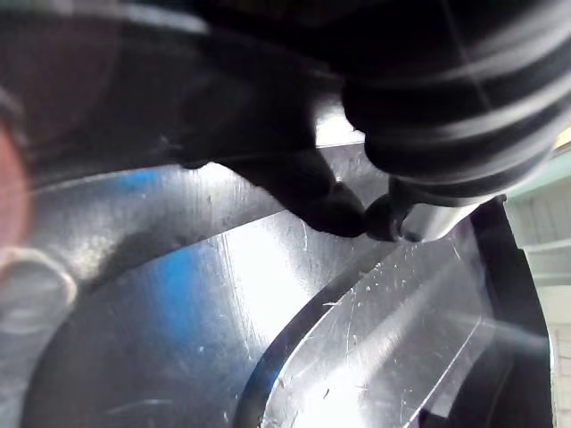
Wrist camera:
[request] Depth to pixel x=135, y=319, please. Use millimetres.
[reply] About 116 millimeters
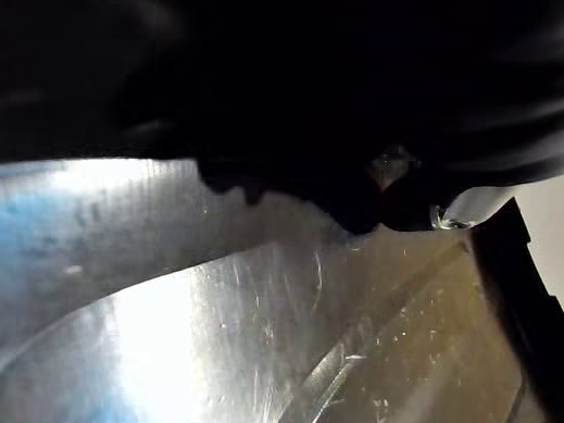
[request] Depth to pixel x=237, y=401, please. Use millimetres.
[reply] About 84 millimeters
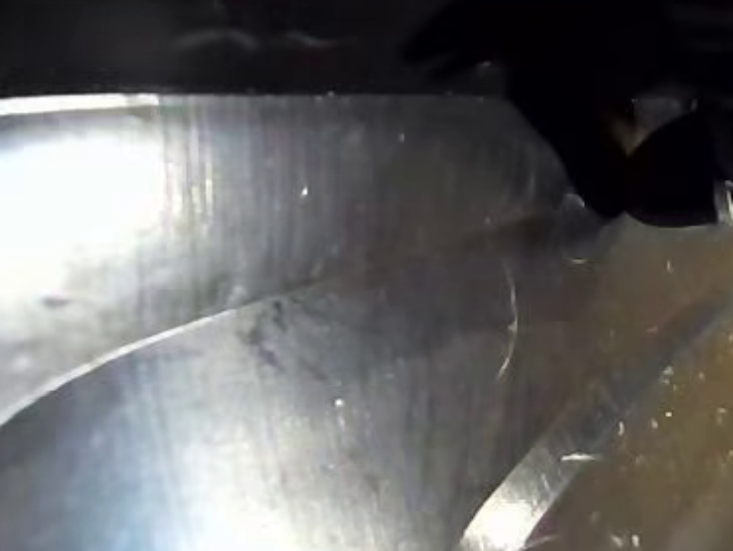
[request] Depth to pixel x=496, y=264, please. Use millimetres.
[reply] About 115 millimeters
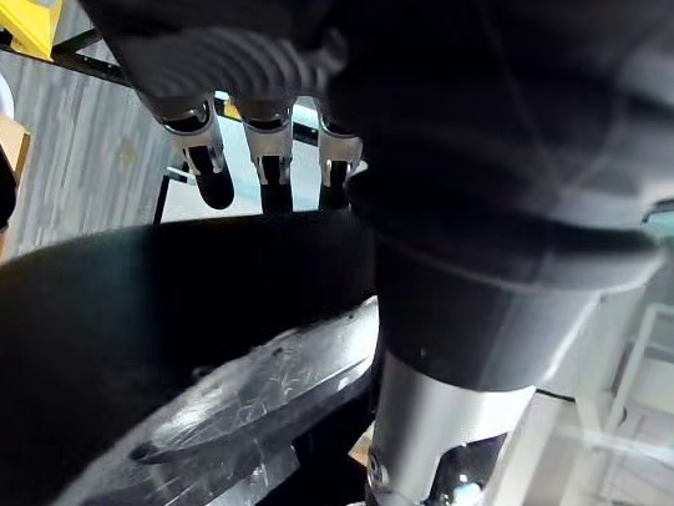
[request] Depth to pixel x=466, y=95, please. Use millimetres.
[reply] About 54 millimeters
